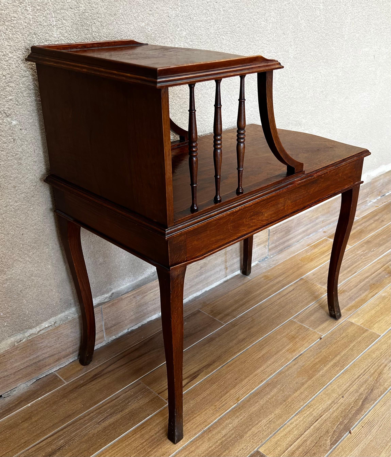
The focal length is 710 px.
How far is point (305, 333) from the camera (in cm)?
185.7
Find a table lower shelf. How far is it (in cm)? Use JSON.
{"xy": [252, 168], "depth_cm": 154.7}
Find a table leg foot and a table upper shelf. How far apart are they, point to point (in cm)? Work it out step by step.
Table leg foot: at (173, 343), depth ~ 141.2 cm
Table upper shelf: at (149, 61), depth ~ 124.9 cm
Difference in the image plane ~ 52.1 cm
Depth difference = 141.2 - 124.9 = 16.3 cm
Distance = sqrt(difference in the image plane**2 + depth difference**2) = sqrt(52.1**2 + 16.3**2) = 54.6 cm
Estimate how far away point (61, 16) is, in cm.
146.2
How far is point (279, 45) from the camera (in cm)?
198.1
